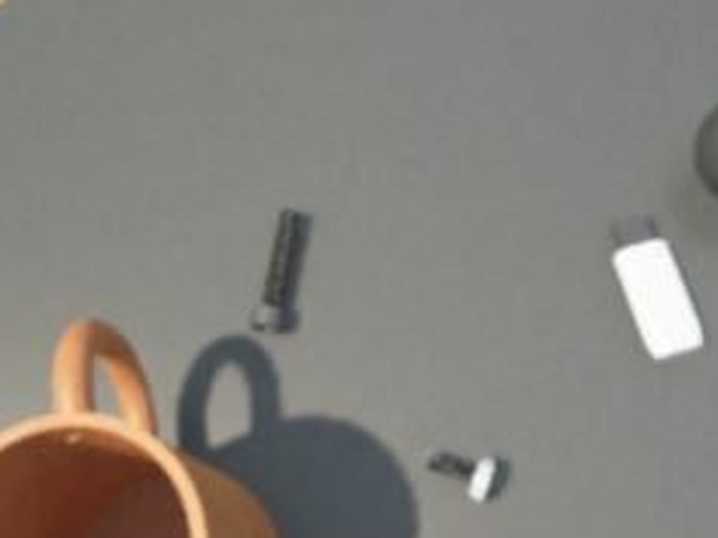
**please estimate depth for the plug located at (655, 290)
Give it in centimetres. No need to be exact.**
30

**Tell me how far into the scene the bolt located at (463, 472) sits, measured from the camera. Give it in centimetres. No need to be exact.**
29

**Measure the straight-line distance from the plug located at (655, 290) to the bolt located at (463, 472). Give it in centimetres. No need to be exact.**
9

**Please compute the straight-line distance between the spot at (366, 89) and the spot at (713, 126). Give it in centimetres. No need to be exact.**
13

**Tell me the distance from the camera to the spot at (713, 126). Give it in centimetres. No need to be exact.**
29

